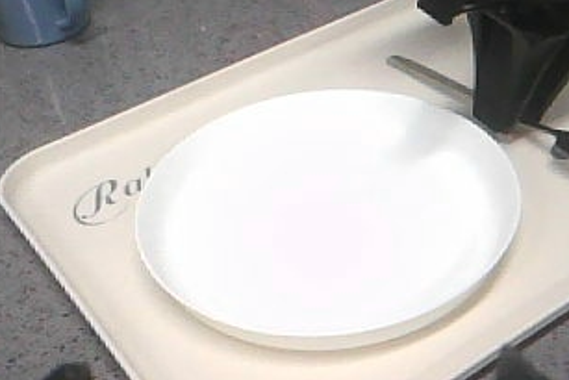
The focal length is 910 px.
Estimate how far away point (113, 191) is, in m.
0.488
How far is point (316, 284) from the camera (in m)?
0.414
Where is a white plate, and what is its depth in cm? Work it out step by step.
Position in the image: (325, 217)
Edges: (135, 230), (520, 208)
Span in the image = sqrt((520 - 135)^2 + (230 - 208)^2) = 386 px
Actual span: about 18.1 cm
Depth = focal length * actual span / span in the image = 910 * 18.1 / 386 = 42.7 cm
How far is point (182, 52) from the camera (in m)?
0.604
